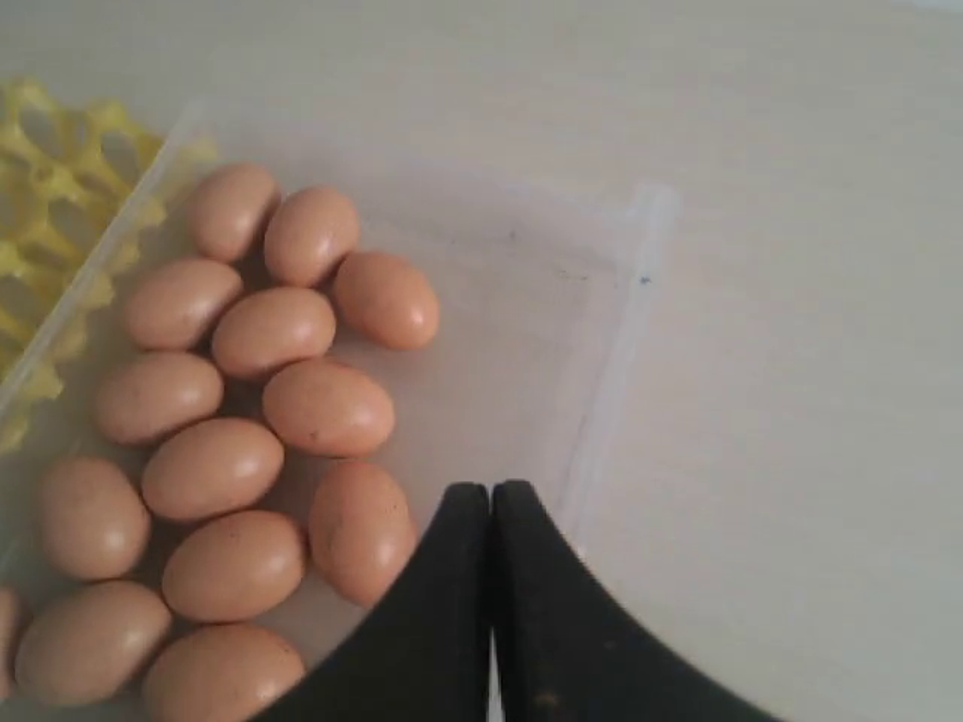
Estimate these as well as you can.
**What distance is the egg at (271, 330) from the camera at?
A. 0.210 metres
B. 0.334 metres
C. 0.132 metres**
B. 0.334 metres

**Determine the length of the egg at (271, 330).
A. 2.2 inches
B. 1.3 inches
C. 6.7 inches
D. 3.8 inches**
A. 2.2 inches

